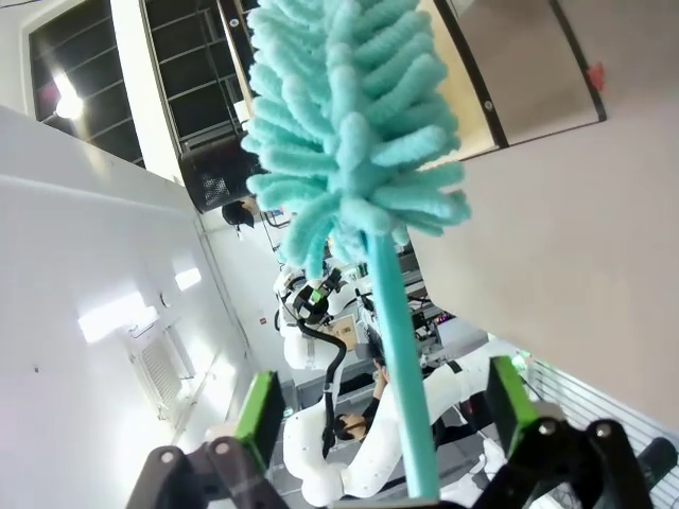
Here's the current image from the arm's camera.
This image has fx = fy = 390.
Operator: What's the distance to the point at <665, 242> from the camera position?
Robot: 0.288 meters
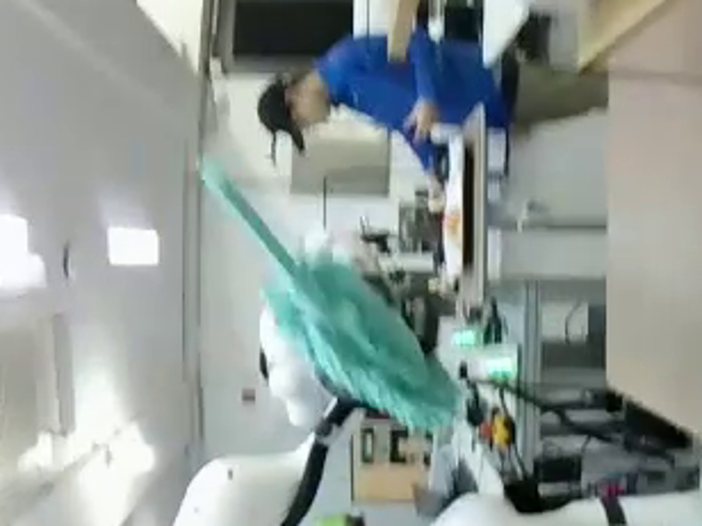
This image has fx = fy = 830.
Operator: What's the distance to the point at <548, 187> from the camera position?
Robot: 3.280 meters
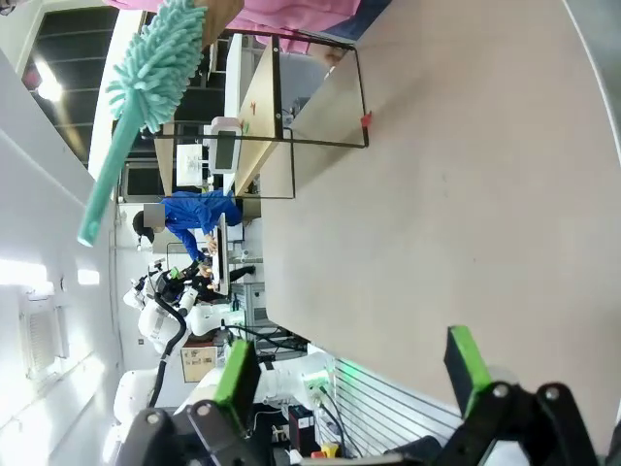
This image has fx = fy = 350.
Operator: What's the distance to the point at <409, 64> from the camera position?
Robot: 0.450 meters
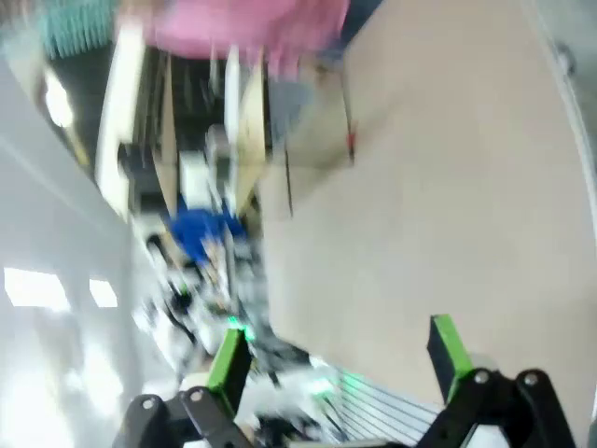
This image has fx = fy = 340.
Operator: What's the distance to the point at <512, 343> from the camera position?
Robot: 0.274 meters
